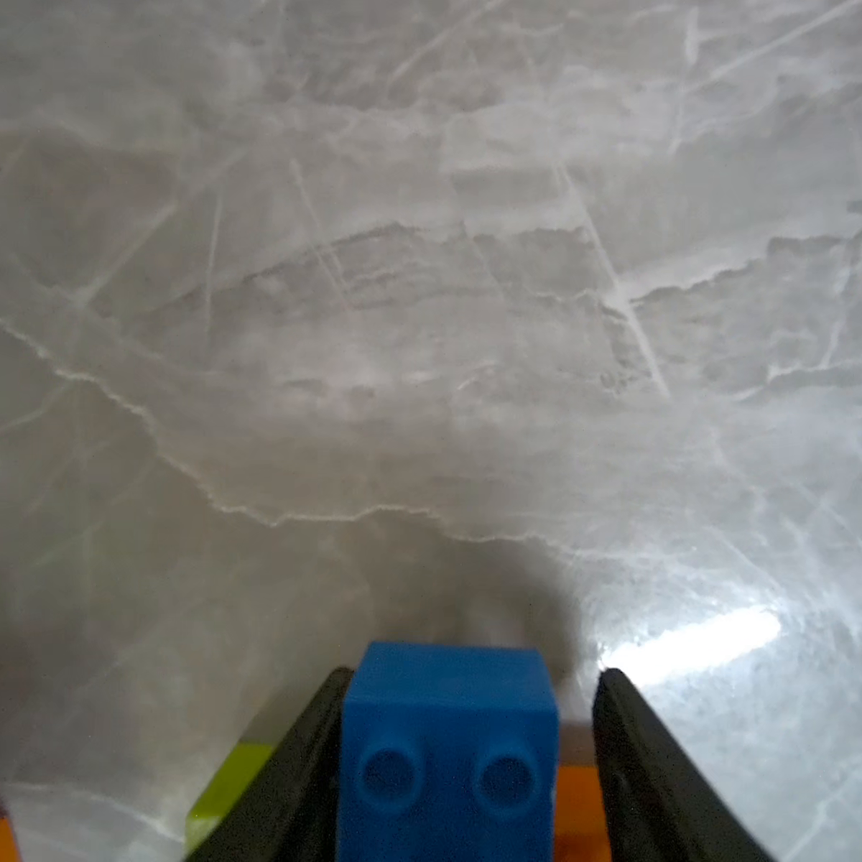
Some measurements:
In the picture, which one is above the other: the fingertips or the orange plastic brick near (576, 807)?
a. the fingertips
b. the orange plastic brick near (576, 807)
a. the fingertips
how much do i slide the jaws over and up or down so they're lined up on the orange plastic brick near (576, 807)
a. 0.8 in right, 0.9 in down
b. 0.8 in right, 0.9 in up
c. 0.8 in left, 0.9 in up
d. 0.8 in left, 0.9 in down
a. 0.8 in right, 0.9 in down
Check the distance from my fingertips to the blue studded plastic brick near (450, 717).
1.1 in
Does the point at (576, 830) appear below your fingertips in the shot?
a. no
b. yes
b. yes
